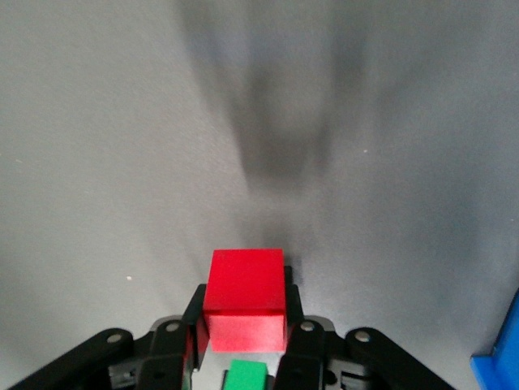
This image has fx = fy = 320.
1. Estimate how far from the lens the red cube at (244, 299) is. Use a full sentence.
Seen from the camera, the red cube at (244, 299) lies at a depth of 13.3cm.
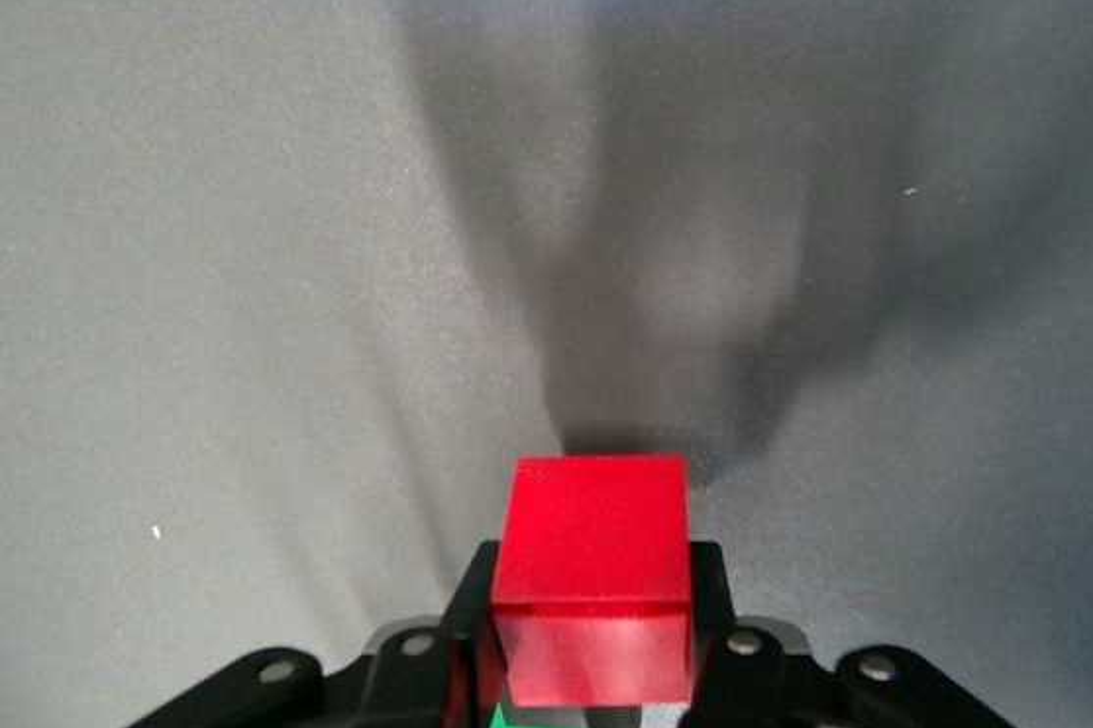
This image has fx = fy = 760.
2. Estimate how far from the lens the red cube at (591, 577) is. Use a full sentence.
Seen from the camera, the red cube at (591, 577) lies at a depth of 13.1cm.
